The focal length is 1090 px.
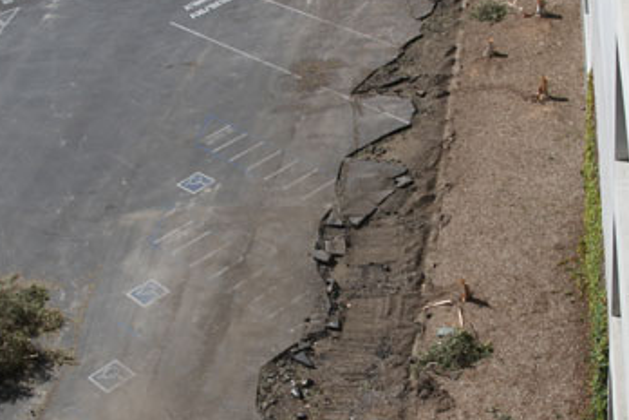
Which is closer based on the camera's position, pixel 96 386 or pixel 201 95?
pixel 96 386

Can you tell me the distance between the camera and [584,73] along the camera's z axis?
2736cm

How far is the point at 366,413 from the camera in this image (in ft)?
64.6

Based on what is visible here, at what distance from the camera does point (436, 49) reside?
29065mm

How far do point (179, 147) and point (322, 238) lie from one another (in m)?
5.03

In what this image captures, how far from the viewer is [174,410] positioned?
2006cm

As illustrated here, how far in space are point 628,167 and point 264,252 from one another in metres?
8.72

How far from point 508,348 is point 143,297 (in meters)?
7.51

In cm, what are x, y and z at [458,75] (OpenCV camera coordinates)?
(374, -351, 2818)

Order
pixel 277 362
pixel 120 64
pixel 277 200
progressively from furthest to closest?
1. pixel 120 64
2. pixel 277 200
3. pixel 277 362

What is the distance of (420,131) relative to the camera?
2639 centimetres

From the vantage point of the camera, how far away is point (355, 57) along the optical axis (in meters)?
29.0

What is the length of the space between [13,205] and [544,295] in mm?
12360

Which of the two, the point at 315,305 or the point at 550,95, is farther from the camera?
the point at 550,95

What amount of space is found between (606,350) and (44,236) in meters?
12.6

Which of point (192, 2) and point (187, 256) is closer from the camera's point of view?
point (187, 256)

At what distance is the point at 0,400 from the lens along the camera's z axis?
21.0m

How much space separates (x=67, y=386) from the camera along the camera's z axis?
68.9ft

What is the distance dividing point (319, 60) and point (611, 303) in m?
13.5

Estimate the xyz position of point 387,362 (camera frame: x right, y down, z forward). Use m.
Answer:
(1.39, 2.89, 20.62)

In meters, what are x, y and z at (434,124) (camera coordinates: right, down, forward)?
(2.95, -2.11, 26.60)

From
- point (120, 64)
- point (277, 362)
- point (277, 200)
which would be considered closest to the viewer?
point (277, 362)

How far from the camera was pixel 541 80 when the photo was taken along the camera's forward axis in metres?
27.1
